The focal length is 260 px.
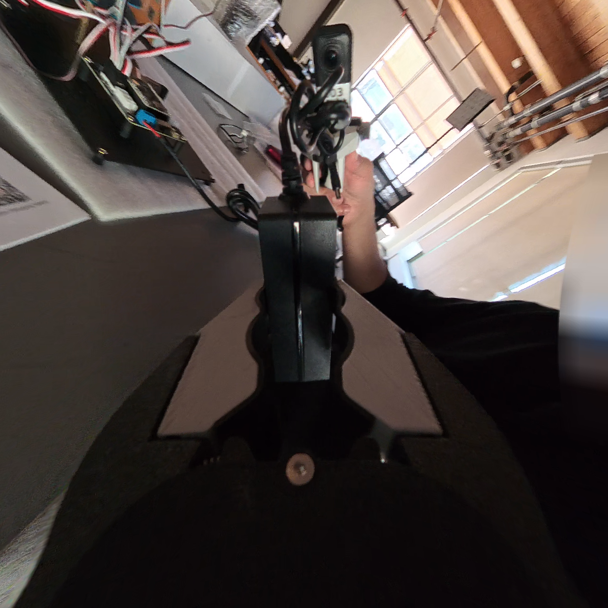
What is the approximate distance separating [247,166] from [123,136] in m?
0.25

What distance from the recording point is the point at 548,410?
0.24m

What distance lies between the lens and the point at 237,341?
0.09 meters

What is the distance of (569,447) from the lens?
0.695ft

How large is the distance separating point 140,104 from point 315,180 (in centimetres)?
17.1

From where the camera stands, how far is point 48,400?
0.365 ft

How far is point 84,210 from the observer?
0.17 metres

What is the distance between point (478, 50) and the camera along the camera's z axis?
4529 mm

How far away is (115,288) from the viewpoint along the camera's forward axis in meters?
0.16

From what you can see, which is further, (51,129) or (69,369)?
(51,129)

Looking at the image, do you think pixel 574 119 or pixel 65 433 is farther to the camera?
pixel 574 119

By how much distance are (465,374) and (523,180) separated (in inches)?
210.71

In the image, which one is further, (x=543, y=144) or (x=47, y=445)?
(x=543, y=144)

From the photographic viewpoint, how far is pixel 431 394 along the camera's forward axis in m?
0.07

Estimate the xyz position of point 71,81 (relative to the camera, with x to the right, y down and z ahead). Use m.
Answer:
(-0.191, -0.183, 0.210)

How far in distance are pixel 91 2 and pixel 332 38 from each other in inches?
8.77

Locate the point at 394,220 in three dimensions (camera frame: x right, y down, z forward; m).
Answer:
(0.850, -0.787, 2.406)

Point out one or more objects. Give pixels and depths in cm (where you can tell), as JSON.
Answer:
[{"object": "small clear packet", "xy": [237, 135]}, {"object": "black power adapter", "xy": [296, 250], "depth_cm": 11.4}, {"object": "grey foam sheet", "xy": [66, 184], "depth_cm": 17.2}, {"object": "loose black cable coil", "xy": [240, 207]}, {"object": "black circuit board", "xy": [142, 104], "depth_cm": 22.3}, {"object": "dark tabletop", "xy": [131, 279], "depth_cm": 17.0}]
